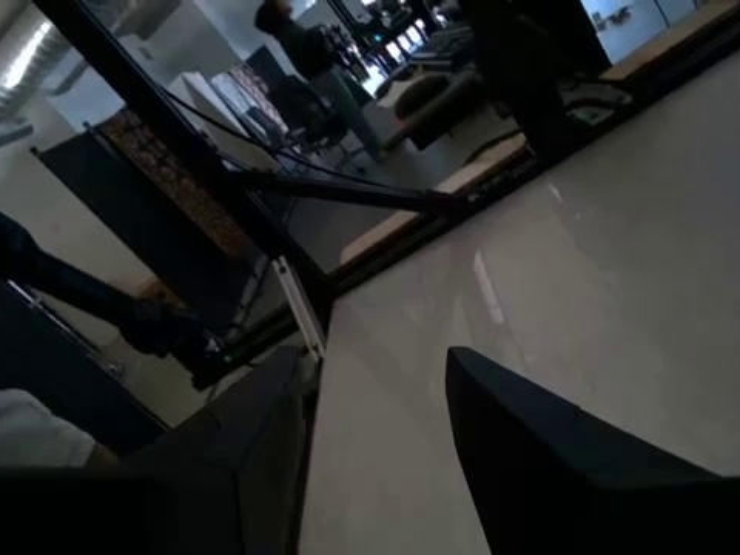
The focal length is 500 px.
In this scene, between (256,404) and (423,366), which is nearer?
(256,404)

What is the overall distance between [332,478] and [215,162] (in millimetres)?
401

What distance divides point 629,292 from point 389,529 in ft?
0.812

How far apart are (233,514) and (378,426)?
402 mm

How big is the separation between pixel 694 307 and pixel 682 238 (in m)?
0.077

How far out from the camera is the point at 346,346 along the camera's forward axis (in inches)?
23.37

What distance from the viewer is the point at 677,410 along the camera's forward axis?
0.297 m

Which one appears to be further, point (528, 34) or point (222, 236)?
point (222, 236)

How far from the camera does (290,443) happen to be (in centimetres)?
9.1

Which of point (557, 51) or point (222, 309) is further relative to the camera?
point (222, 309)

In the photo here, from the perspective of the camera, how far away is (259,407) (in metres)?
0.074

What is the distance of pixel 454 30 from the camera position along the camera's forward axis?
3.878ft

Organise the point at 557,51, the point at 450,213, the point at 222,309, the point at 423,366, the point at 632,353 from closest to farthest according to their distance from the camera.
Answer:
the point at 632,353
the point at 423,366
the point at 557,51
the point at 450,213
the point at 222,309

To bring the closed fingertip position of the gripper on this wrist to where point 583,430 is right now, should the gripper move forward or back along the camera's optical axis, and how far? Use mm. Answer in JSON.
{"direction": "back", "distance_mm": 39}

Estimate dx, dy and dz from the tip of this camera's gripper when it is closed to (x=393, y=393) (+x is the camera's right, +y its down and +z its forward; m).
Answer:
(0.019, 0.089, 0.359)

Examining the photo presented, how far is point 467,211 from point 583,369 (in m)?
0.319

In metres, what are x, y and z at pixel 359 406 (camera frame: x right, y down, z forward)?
(-0.011, 0.125, 0.486)

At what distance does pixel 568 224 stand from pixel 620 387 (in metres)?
0.212

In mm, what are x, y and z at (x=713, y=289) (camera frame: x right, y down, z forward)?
(224, 8, 345)

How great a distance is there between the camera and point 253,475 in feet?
0.215

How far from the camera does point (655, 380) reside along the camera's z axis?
1.048 feet

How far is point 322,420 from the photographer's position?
0.505m

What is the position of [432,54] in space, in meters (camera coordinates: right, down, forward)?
(0.139, -0.504, 1.147)

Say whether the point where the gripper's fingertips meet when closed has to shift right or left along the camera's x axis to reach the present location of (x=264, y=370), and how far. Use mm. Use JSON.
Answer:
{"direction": "left", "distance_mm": 21}

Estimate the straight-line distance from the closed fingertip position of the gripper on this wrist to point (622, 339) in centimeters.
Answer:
30.3

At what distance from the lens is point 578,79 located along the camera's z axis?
2.214ft

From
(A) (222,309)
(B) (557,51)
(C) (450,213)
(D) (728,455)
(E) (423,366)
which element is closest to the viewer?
(D) (728,455)
